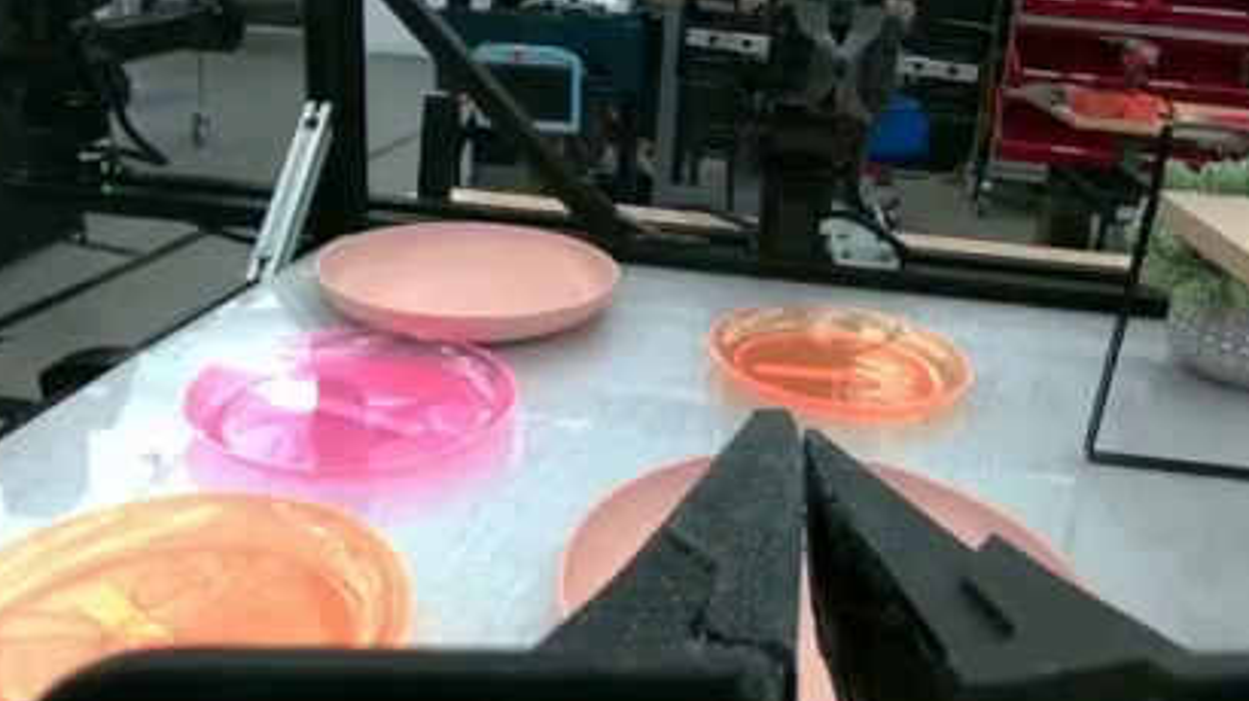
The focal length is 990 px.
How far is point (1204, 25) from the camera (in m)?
3.534
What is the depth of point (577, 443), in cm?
47.5
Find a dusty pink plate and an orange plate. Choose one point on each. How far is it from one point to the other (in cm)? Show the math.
Dusty pink plate: pixel (452, 281), depth ≈ 65.9 cm
Orange plate: pixel (187, 571), depth ≈ 35.5 cm
Gap in the image plane ≈ 10.6 cm
Depth gap = 65.9 − 35.5 = 30.4 cm
Total distance = √(gap in the image plane² + depth gap²) = √(10.6² + 30.4²) = 32.2 cm
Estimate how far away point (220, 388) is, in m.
0.485
